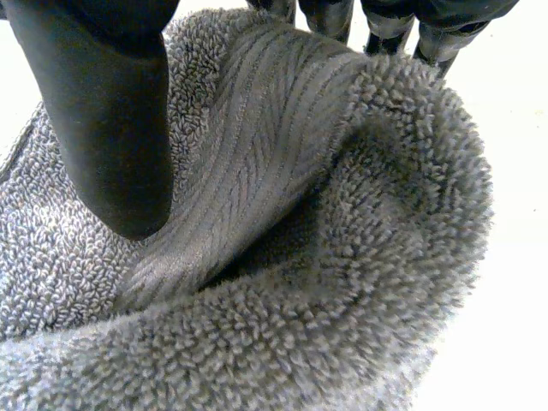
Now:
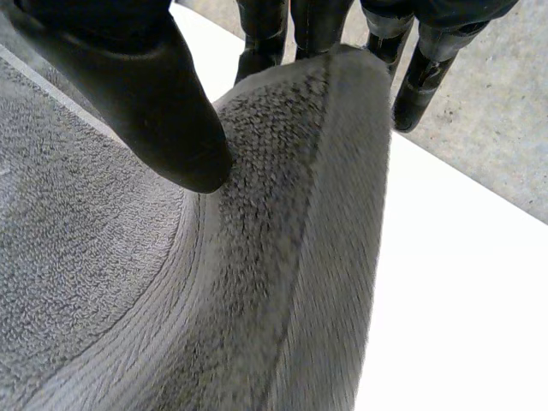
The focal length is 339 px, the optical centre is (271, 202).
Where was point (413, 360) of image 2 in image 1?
[465, 399]
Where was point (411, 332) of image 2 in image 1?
[455, 367]
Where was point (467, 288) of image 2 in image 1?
[497, 310]
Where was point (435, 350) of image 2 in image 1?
[484, 384]
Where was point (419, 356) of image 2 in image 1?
[469, 393]
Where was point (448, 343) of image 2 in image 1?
[494, 374]
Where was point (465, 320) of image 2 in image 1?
[504, 345]
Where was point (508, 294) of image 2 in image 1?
[538, 309]
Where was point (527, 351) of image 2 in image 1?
out of view
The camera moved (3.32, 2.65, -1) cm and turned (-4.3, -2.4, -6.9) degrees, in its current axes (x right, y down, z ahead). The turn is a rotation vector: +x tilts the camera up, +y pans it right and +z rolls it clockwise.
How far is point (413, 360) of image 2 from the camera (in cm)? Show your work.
Match in image 1: (465, 399)
Lens distortion: small
With the camera's turn undone = (465, 399) rotated by (4.3, 2.4, 6.9) degrees = (452, 392)
Disparity in x = 452 − 413 = 39 px
Pixels from centre = 452 − 271 = 181 px
Depth = (focal length × move right − pixels from centre × move ahead) / disparity = (339 × 3.32 − 181 × (-1)) / 39 = (1125.48 − (-181)) / 39 = 1306.48 / 39 = 33.5 cm
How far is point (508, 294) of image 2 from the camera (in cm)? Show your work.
Match in image 1: (538, 309)
Lens distortion: small
With the camera's turn undone = (538, 309) rotated by (4.3, 2.4, 6.9) degrees = (541, 317)
Disparity in x = 541 − 508 = 33 px
Pixels from centre = 541 − 271 = 270 px
Depth = (focal length × move right − pixels from centre × move ahead) / disparity = (339 × 3.32 − 270 × (-1)) / 33 = (1125.48 − (-270)) / 33 = 1395.48 / 33 = 42.3 cm
